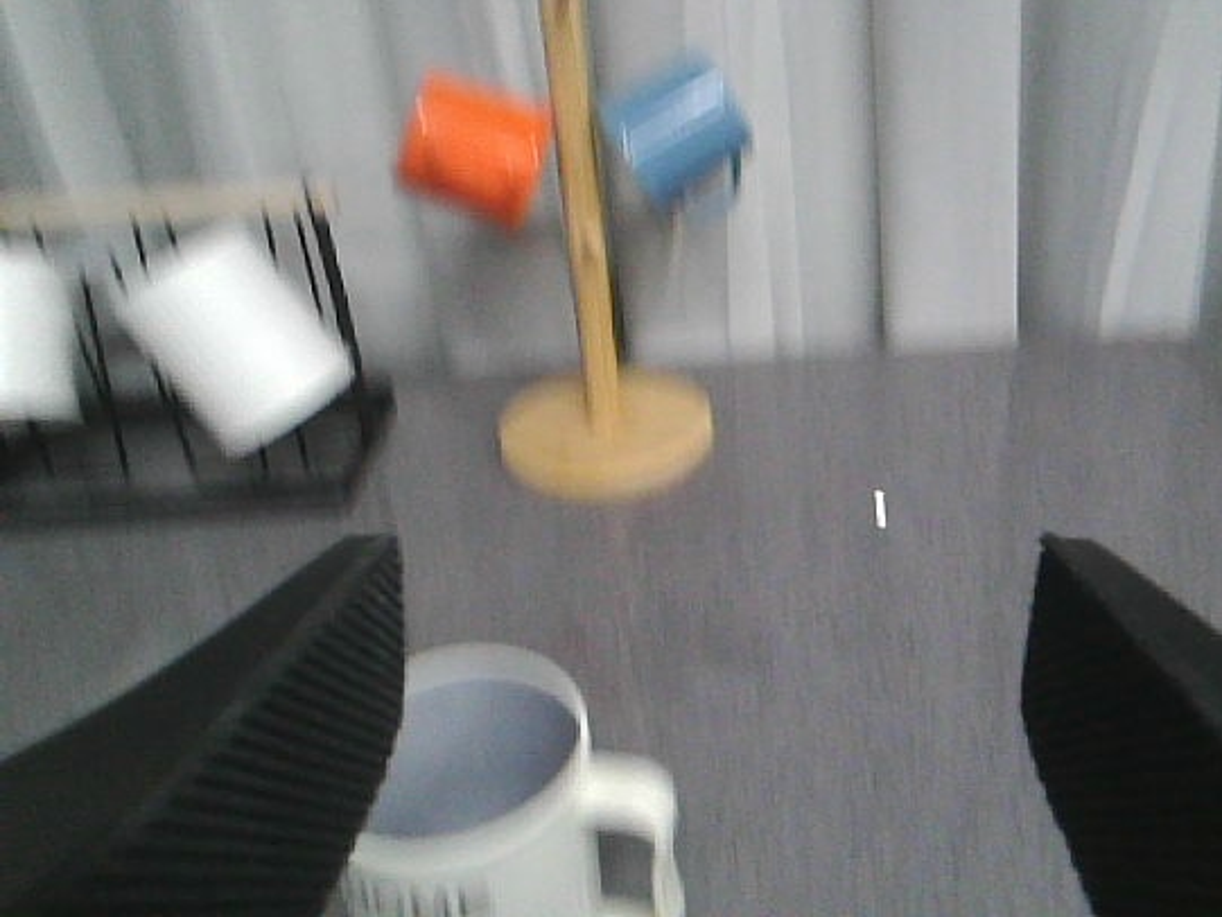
Looking at the cup located at 249,353, how wide is it (cm)?

7.6 centimeters

What would a ruler say the cup located at 249,353 is, lengthwise (cm)?

11.0 centimeters

